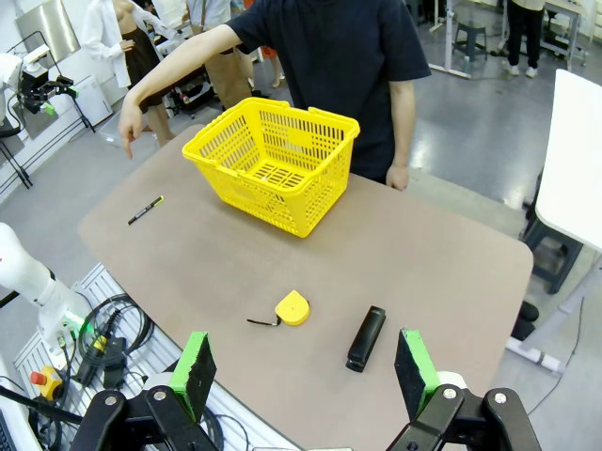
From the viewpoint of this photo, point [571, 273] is 145.8 centimetres away.
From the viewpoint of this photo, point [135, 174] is 107.5 centimetres away.
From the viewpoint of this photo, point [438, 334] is 57.8 centimetres away.
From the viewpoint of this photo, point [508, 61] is 309.2 centimetres away.
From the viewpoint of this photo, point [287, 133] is 85.2 centimetres away.
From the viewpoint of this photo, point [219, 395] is 69.6 centimetres away.
